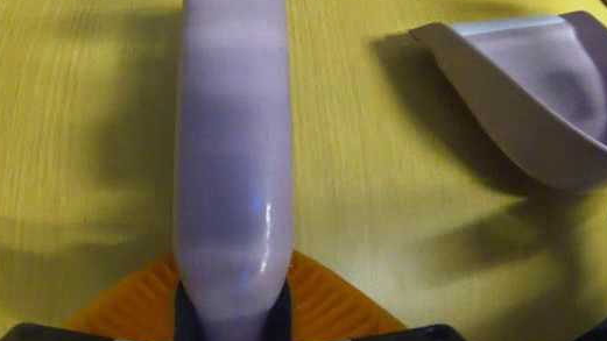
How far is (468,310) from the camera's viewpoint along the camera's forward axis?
184 millimetres

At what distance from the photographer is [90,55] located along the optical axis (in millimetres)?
165

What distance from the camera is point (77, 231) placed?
0.488 feet

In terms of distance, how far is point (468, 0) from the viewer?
230mm

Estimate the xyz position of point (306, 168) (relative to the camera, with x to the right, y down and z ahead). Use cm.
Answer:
(0.2, -0.1, 17.9)

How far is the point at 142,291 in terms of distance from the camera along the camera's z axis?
0.356ft

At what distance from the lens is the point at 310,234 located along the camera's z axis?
0.174m

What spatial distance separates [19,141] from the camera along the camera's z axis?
0.148 m

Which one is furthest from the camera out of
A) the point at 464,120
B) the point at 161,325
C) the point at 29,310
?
the point at 464,120

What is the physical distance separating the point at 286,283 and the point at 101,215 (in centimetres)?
9.3

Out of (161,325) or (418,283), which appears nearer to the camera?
(161,325)

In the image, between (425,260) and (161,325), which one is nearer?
(161,325)

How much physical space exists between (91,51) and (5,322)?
0.175m

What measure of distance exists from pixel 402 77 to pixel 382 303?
0.138 m

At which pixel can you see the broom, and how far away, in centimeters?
[232, 123], 11.1 centimeters

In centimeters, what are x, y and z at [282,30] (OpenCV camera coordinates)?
(-0.6, -5.5, 12.1)

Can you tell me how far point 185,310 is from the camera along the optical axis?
4.06 inches

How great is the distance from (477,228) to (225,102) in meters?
0.161
